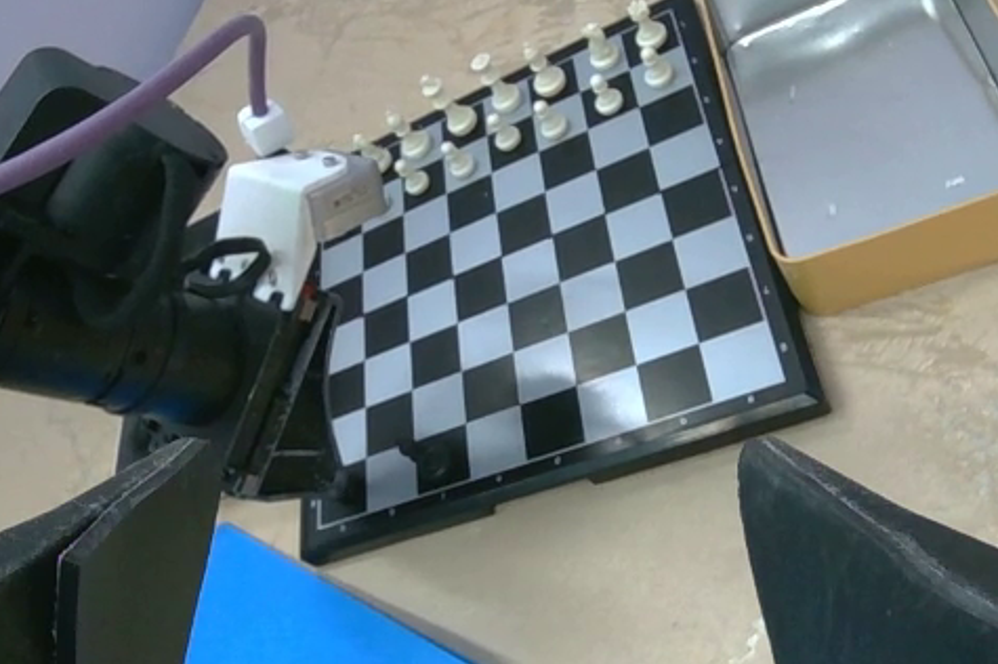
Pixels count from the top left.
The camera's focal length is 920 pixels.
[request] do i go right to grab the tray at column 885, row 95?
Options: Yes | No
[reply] Yes
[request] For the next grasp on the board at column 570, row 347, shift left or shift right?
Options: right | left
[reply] right
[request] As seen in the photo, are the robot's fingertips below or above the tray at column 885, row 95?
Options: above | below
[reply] below
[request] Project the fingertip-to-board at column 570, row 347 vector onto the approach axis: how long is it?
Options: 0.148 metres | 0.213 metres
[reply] 0.213 metres
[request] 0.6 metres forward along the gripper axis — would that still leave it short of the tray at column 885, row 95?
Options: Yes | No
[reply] No
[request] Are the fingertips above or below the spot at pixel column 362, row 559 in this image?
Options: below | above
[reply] above
